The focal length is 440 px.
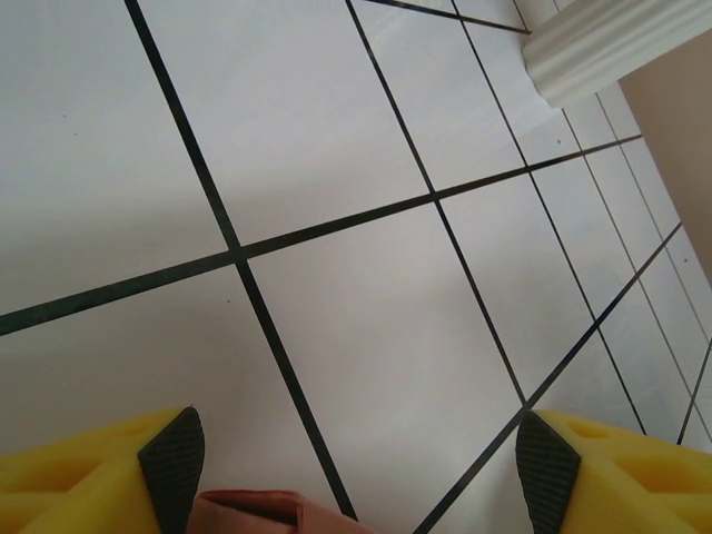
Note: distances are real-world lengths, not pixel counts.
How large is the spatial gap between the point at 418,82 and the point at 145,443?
195 millimetres

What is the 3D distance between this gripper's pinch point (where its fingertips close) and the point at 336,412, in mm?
38

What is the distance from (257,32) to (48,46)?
68 mm

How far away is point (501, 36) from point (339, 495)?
29.9 centimetres

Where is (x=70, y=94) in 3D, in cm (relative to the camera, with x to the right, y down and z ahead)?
(-7.1, -4.4, 10.9)

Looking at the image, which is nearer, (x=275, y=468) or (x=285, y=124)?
(x=275, y=468)

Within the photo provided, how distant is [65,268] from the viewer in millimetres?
98

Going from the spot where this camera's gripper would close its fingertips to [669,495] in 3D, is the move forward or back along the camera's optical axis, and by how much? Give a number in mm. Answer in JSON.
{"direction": "back", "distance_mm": 35}

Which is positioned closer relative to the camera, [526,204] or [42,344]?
[42,344]

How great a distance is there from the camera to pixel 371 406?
139 millimetres

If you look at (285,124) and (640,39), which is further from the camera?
(640,39)

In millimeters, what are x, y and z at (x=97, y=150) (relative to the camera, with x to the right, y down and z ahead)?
(-64, -30, 109)

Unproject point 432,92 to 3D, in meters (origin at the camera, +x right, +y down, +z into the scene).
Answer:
(0.039, -0.087, 0.217)

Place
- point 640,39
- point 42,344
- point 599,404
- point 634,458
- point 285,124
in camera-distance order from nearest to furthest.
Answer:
point 634,458
point 42,344
point 285,124
point 599,404
point 640,39

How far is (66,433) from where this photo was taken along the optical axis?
8.9 centimetres

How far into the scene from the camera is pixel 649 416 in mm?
267

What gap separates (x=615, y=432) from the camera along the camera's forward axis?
3.06 inches

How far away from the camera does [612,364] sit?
0.842 ft

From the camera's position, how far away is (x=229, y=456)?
10.8 cm

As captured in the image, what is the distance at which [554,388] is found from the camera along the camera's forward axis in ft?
0.686

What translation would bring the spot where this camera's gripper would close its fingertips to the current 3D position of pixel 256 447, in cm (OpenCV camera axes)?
(-2.7, 1.2, 1.9)

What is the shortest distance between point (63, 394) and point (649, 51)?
0.341 meters

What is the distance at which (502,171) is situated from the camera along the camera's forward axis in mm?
239

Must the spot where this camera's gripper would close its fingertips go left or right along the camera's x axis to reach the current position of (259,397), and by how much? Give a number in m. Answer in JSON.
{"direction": "left", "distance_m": 0.027}

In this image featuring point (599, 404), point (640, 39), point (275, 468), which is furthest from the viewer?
point (640, 39)

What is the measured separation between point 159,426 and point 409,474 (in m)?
0.089

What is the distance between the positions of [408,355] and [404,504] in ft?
0.155
